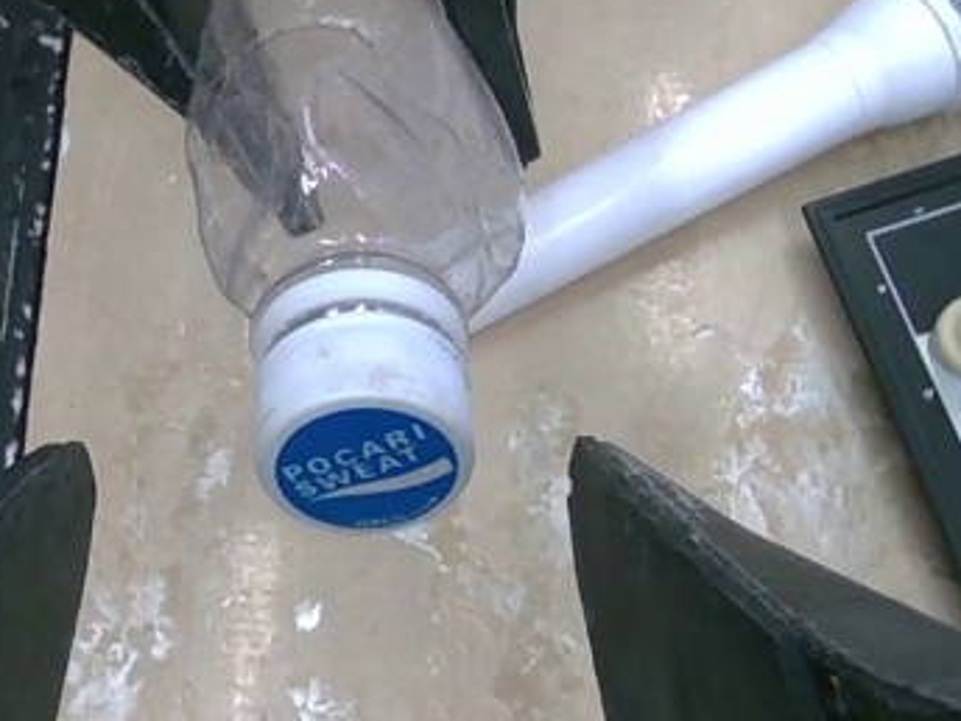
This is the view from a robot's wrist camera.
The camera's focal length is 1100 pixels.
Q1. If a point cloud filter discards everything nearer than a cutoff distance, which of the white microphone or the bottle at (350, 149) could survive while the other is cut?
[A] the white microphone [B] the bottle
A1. A

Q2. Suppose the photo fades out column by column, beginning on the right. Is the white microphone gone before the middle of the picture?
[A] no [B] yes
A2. B

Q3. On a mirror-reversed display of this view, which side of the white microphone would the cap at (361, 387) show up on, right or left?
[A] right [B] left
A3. A

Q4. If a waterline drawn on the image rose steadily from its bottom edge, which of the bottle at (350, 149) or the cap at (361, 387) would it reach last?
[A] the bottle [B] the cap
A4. A

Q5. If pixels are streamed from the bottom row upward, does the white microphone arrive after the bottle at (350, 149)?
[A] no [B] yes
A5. B

